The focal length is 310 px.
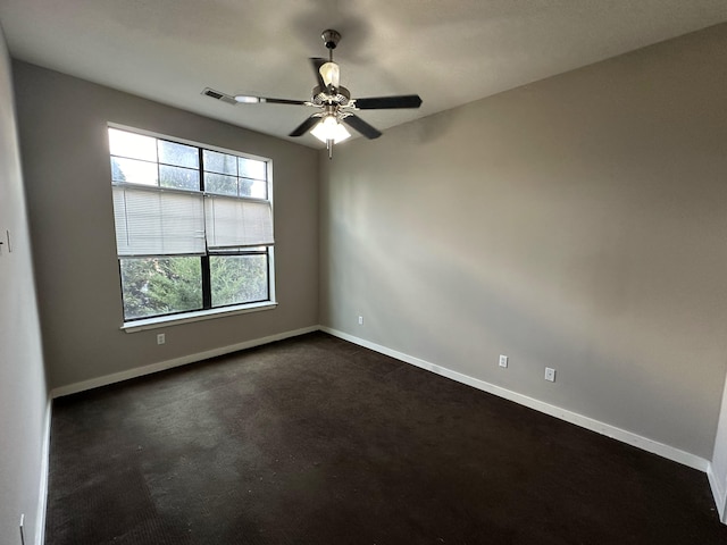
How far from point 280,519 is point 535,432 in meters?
1.95

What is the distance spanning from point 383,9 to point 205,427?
3.11 m

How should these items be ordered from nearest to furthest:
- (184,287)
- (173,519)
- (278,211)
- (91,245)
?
1. (173,519)
2. (91,245)
3. (184,287)
4. (278,211)

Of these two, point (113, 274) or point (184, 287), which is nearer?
point (113, 274)

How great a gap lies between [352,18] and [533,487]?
3058 millimetres

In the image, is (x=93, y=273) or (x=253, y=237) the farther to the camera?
(x=253, y=237)

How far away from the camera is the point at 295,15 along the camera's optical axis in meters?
1.86

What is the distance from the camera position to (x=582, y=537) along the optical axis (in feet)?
5.10

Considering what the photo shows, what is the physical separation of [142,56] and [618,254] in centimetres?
382

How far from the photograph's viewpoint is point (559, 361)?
101 inches

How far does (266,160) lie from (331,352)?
2671 mm

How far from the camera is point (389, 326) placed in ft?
12.7

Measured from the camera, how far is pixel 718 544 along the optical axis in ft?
5.03

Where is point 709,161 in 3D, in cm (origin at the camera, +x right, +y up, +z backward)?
(216, 69, -192)

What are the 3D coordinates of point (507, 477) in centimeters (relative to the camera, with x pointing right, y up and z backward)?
(91, -129, -194)

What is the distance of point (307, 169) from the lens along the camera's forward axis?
14.6 ft

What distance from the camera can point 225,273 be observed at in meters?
3.90

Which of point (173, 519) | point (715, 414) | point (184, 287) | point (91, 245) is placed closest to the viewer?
point (173, 519)

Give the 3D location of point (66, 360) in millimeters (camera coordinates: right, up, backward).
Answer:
(-2660, -788, -2750)

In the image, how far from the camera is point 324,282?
4719mm

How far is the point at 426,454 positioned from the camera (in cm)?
212

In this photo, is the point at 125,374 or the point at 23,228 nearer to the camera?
the point at 23,228

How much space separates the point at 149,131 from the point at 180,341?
2215mm
